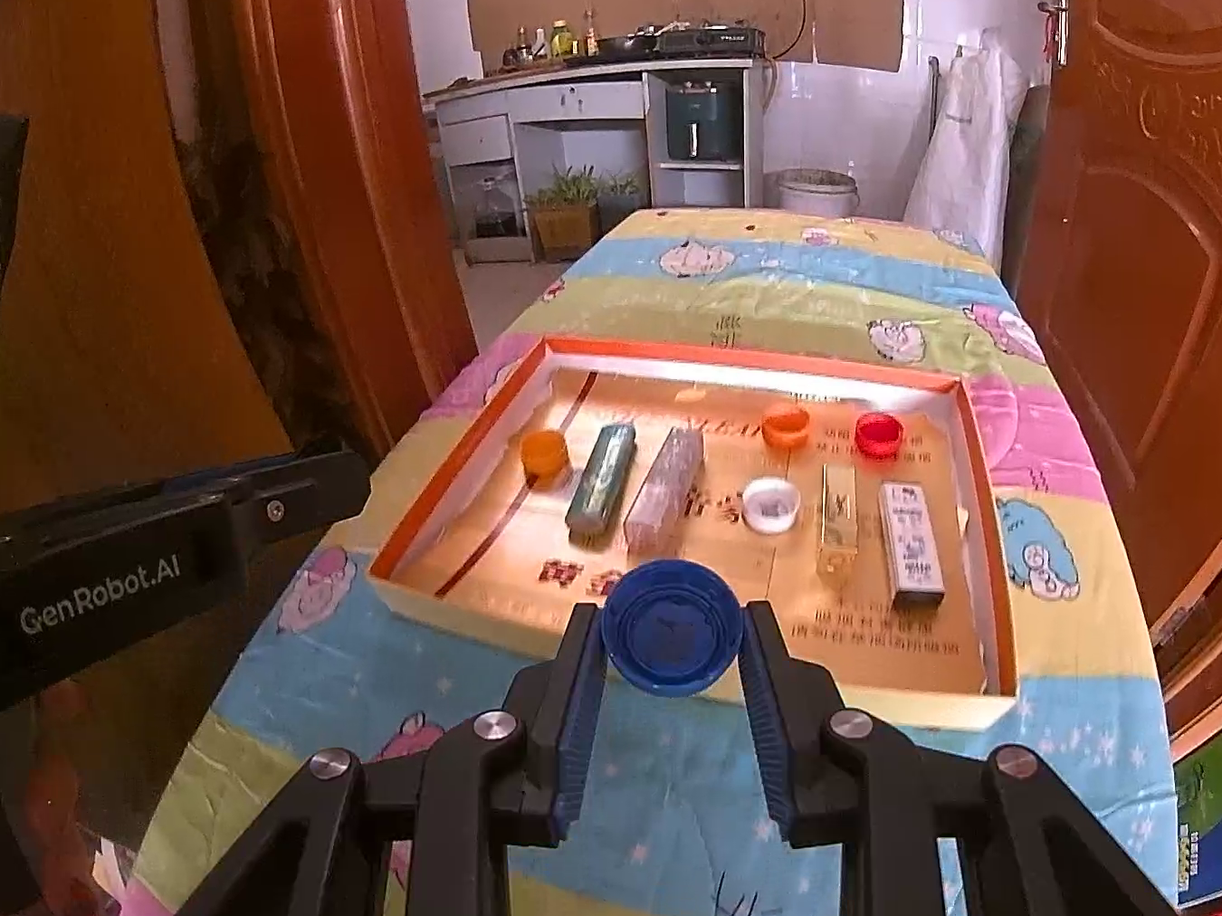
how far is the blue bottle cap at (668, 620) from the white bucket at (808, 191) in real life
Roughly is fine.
184 cm.
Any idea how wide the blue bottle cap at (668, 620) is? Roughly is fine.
3 cm.
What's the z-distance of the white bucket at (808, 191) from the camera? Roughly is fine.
162 cm.
